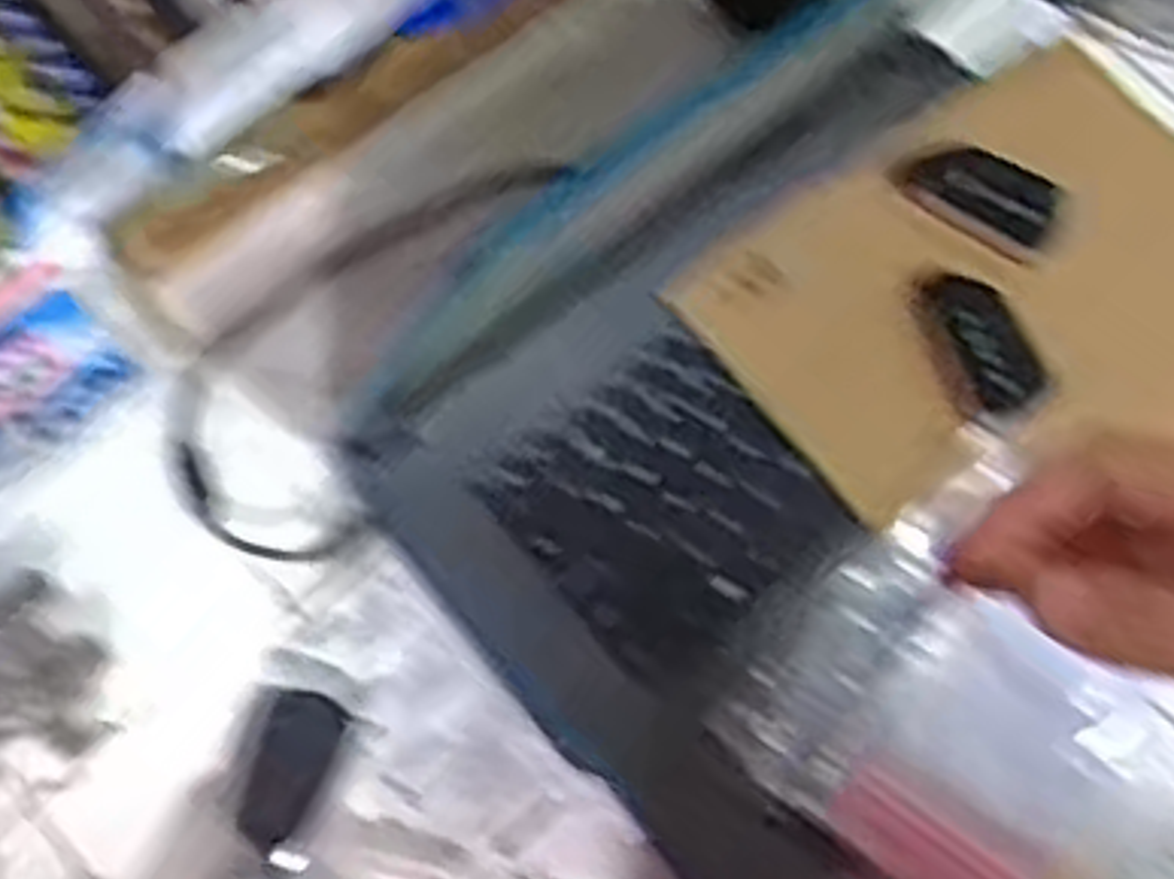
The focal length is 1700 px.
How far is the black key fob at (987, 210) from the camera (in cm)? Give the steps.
Edge pixels: (894, 165), (1048, 247)
Real span ≈ 7.4 cm
Span in pixels = √((1048 - 894)² + (247 - 165)²) = 174 px
Depth = focal length · real span / span in pixels = 1700 · 7.4 / 174 = 72.3 cm
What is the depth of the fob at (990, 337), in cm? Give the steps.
Edge pixels: (931, 274), (1022, 416)
Real span ≈ 6.8 cm
Span in pixels = √((1022 - 931)² + (416 - 274)²) = 169 px
Depth = focal length · real span / span in pixels = 1700 · 6.8 / 169 = 68.4 cm
